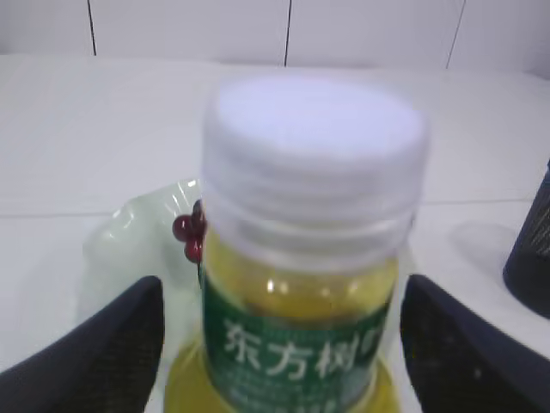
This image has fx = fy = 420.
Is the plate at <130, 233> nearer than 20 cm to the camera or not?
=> no
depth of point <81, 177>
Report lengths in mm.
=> approx. 457 mm
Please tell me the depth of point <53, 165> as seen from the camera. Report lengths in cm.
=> approx. 47.7 cm
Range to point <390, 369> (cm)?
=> approx. 27.6 cm
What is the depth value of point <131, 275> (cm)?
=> approx. 28.4 cm
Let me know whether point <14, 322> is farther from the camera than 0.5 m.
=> no
